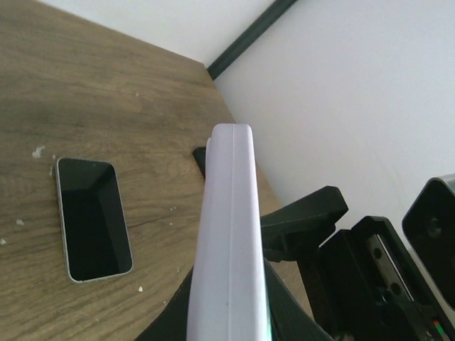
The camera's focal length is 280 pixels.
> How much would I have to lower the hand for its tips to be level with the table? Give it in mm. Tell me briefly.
I'd estimate 242 mm.
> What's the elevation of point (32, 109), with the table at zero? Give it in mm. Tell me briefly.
It's 0 mm up.
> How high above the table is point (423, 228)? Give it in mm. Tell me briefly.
It's 293 mm up.
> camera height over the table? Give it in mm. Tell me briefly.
The camera is at 308 mm.
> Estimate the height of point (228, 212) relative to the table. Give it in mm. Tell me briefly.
Its height is 265 mm.
